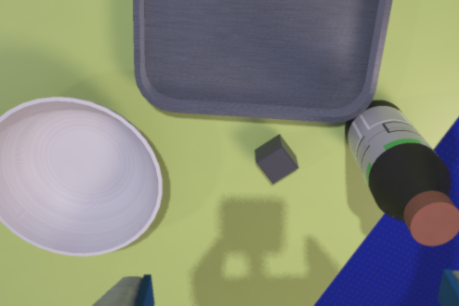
What left-right shift would put the TCP in line with the point at (61, 240)? [centimeters] -> 16.9 cm to the left.
Horizontally speaking, is the bottle right of the tool tip? Answer yes or no. -> Yes.
Are your fingers closer to the bowl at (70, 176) or the block? -> The block.
Teleop here — fingers closer to the point at (374, 176) or the tray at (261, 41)? -> The point at (374, 176).
